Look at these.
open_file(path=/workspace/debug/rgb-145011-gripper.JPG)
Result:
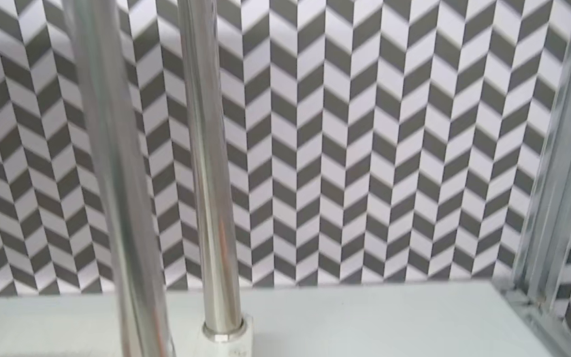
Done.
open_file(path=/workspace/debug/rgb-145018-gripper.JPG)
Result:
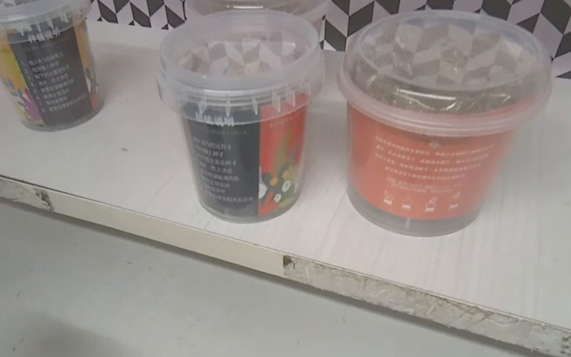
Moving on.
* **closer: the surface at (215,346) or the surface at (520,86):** The surface at (520,86)
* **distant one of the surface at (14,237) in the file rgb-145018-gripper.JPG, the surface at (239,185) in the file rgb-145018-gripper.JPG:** The surface at (14,237) in the file rgb-145018-gripper.JPG
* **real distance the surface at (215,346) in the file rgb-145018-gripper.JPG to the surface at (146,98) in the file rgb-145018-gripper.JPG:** 15.8cm
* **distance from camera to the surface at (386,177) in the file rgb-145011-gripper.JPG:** 47.6cm
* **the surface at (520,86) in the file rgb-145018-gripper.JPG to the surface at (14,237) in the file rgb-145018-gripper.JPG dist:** 29.4cm
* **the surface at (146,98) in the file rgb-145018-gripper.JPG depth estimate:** 29.9cm
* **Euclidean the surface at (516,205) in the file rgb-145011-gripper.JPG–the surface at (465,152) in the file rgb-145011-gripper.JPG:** 7.6cm
